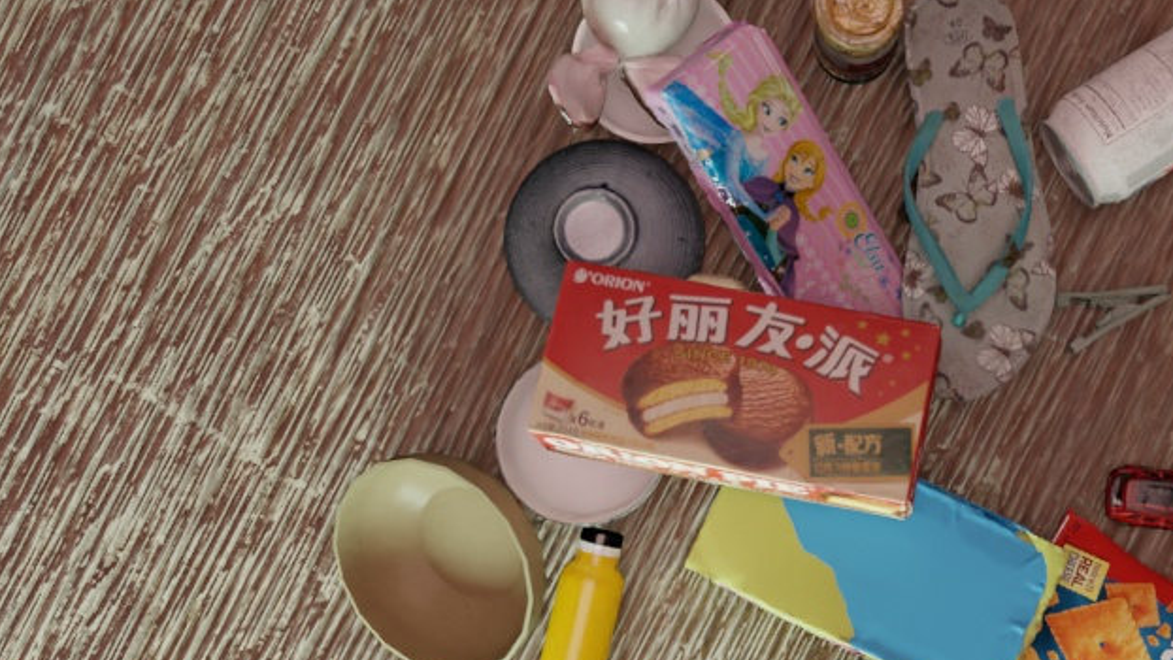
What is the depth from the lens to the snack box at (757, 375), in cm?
105.8
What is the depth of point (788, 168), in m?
1.072
